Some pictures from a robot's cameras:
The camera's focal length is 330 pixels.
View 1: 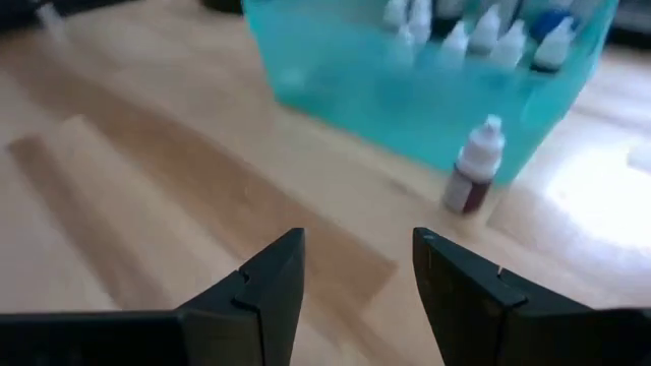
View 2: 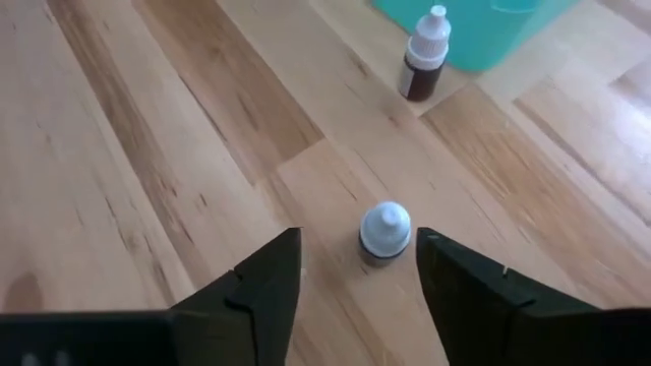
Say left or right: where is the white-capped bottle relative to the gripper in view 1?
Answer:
right
